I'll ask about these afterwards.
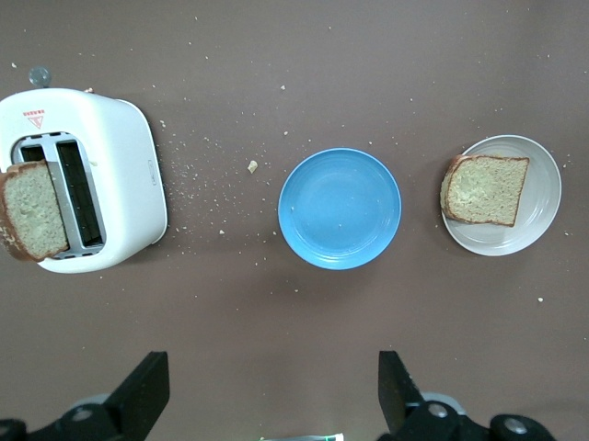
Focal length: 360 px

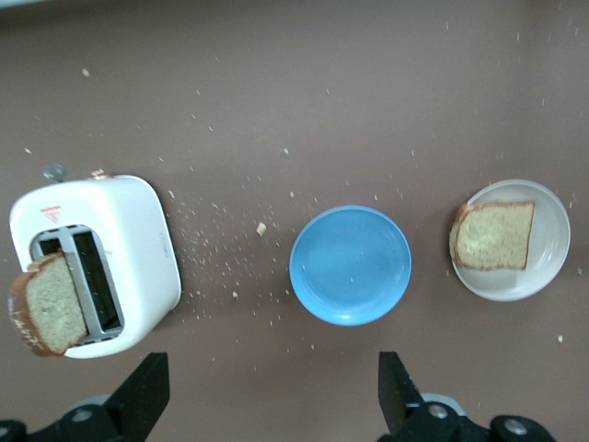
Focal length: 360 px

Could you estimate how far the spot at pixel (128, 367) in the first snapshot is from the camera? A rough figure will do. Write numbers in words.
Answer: six hundred fifty millimetres
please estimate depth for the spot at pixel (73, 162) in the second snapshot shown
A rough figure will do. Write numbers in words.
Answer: five hundred sixty-six millimetres
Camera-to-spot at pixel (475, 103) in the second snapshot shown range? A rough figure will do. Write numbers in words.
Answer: five hundred sixty-one millimetres
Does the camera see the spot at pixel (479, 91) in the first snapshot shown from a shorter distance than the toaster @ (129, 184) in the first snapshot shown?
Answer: no
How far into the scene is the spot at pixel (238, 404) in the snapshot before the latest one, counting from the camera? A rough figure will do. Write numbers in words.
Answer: six hundred sixty-nine millimetres
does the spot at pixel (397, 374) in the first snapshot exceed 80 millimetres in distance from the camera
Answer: yes
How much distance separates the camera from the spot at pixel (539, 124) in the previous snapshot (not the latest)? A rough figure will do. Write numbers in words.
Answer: five hundred seventy-two millimetres
